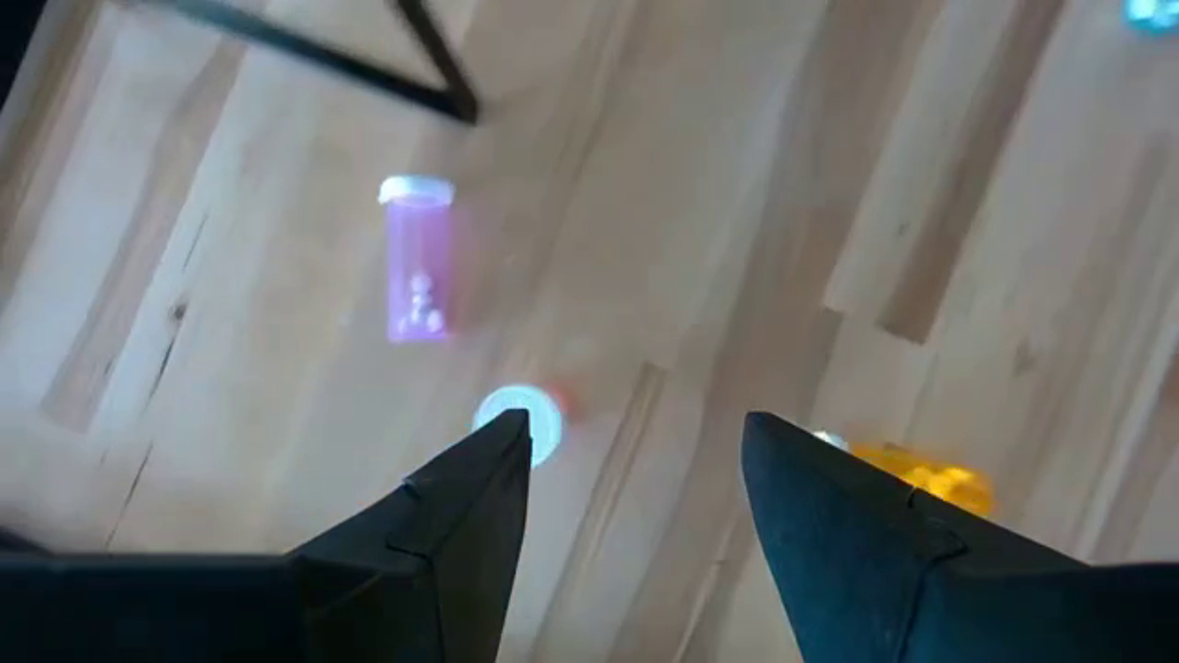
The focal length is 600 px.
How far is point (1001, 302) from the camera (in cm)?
24.0
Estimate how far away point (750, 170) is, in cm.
24.8
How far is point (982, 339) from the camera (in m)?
0.24
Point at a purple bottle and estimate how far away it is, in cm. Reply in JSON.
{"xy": [415, 199], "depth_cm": 25.2}
